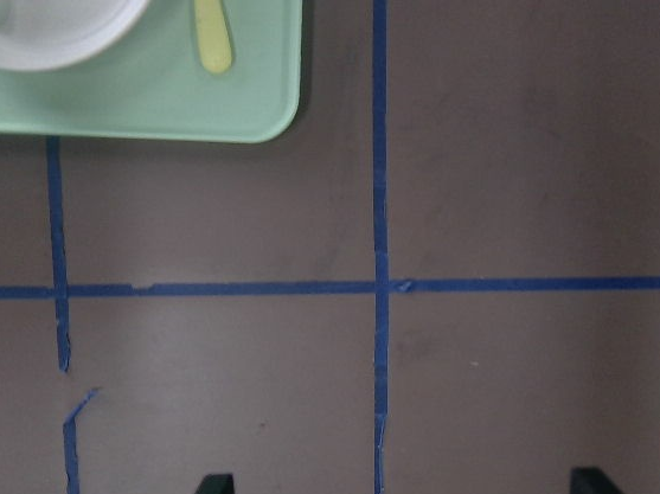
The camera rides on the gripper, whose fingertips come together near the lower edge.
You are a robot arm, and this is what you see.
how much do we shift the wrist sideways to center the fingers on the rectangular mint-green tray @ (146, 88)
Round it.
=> Probably 17 centimetres left.
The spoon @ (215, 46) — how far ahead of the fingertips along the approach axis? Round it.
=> Around 26 centimetres to go.
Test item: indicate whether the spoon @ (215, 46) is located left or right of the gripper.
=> left
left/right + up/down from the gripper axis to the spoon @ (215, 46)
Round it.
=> Go 12 centimetres left and 21 centimetres up.
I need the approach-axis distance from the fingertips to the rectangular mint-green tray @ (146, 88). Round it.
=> I'd say 26 centimetres.
